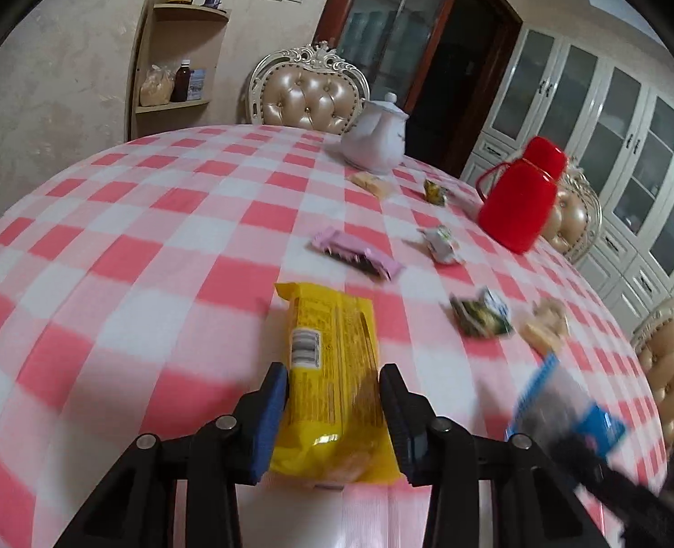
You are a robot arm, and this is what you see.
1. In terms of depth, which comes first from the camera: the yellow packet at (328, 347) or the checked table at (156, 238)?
yellow packet
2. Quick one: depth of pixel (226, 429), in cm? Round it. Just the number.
7
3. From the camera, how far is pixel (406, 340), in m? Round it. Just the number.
0.21
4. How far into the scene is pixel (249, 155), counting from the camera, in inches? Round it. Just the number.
17
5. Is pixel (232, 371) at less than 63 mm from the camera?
No.
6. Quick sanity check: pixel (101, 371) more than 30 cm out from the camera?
No.
